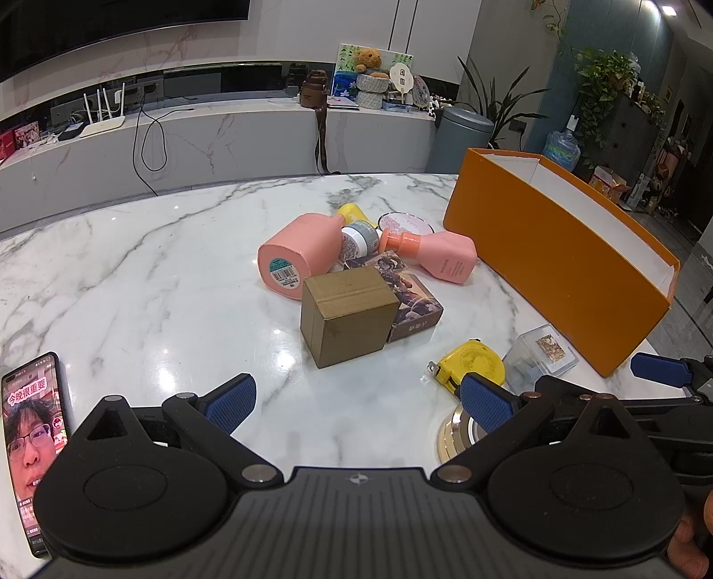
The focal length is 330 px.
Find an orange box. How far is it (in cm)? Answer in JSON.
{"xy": [535, 222], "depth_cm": 31.2}
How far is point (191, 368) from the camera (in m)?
0.23
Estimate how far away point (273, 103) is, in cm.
120.3
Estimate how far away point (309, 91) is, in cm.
115.1
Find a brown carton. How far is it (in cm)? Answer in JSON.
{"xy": [350, 308], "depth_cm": 21.9}
